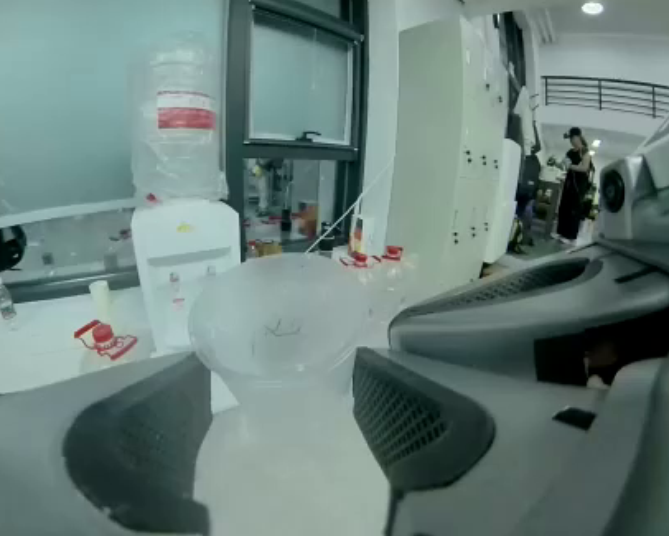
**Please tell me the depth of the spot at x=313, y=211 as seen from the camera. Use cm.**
Approximately 196.7cm.

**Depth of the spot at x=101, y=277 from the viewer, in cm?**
Approximately 85.2cm.

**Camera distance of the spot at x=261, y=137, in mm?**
Approximately 1159mm.

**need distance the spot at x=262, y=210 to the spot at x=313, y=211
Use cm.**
Approximately 45.5cm.

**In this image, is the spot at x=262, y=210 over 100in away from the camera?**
No.

